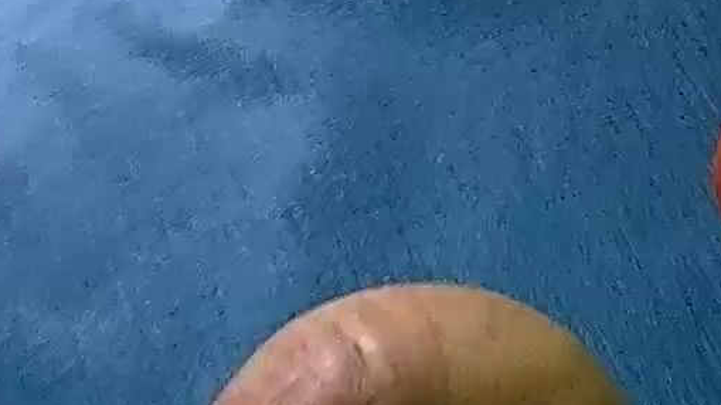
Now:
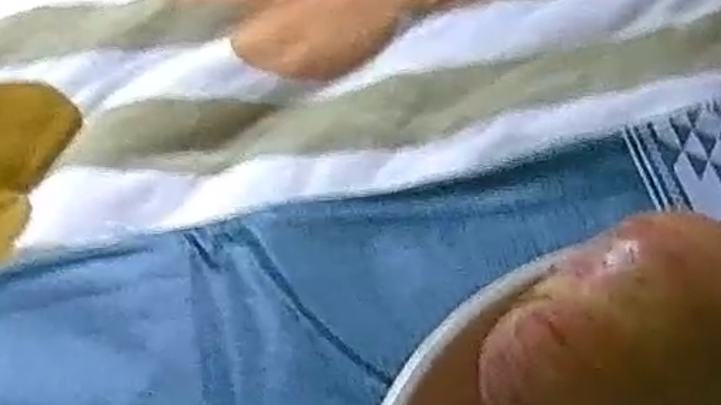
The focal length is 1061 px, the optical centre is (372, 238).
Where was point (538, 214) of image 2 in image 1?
out of view
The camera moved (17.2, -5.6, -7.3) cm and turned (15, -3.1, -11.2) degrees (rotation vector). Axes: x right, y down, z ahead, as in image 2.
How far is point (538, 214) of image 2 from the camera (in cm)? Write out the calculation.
Match in image 1: out of view, so can't triangulate
Depth by eye ≈ 38.5 cm
